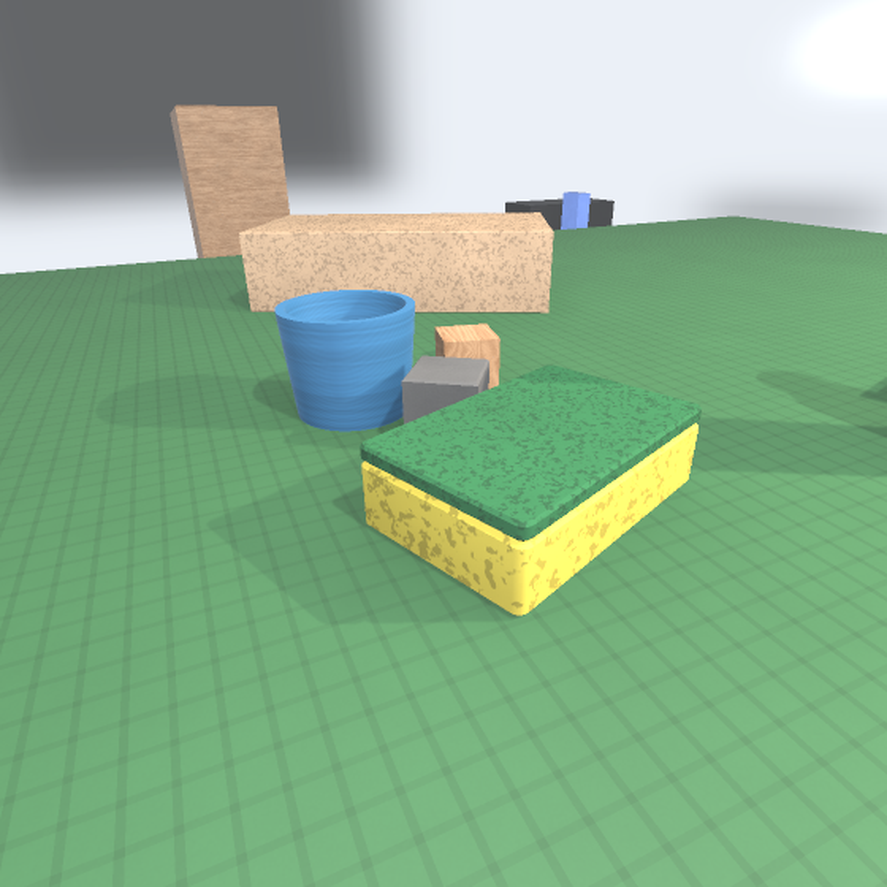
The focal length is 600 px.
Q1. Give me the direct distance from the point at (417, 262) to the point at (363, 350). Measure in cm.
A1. 21.4 cm

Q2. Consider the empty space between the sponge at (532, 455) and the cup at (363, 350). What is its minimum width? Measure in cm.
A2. 5.4 cm

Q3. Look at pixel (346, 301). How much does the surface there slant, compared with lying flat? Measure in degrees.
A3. 86 degrees

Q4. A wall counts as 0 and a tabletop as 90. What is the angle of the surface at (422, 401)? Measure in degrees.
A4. 0 degrees

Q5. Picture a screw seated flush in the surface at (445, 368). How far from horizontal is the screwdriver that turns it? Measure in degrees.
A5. 90 degrees

